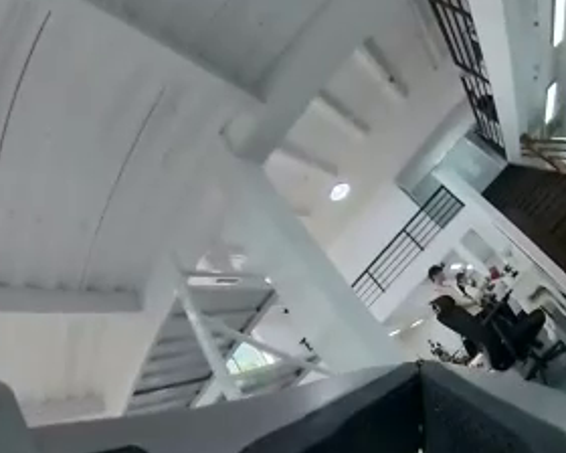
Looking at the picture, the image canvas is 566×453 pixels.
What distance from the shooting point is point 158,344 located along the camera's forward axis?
4.923 ft

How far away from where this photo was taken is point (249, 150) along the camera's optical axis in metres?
2.01

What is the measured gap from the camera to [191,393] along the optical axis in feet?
7.09

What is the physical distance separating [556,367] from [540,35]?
3779 mm

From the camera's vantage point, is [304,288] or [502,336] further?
[502,336]

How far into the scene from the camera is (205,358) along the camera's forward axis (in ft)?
6.30

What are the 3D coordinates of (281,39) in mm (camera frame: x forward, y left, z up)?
(1801, 78, 1133)

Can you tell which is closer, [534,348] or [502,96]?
[534,348]

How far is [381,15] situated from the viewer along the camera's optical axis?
1595mm

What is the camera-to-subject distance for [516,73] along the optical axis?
2.62 meters

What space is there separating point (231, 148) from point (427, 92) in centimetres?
702.1

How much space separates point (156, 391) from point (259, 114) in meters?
1.74

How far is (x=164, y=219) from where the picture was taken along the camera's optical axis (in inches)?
94.89

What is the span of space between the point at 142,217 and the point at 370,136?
693.4 centimetres

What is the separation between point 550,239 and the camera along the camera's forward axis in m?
2.05

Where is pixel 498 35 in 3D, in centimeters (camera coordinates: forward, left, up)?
(218.7, -191.5, 195.1)

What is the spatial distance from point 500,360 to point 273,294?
68.37 inches

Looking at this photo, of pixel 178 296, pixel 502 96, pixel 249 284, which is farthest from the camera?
pixel 502 96

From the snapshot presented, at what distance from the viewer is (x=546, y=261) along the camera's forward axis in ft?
6.86

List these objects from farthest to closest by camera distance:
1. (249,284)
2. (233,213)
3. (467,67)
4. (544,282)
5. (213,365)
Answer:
1. (467,67)
2. (544,282)
3. (233,213)
4. (249,284)
5. (213,365)

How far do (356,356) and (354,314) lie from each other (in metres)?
0.21

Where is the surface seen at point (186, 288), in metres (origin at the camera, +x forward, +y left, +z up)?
(1.283, 0.382, -0.236)

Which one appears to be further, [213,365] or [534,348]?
[534,348]
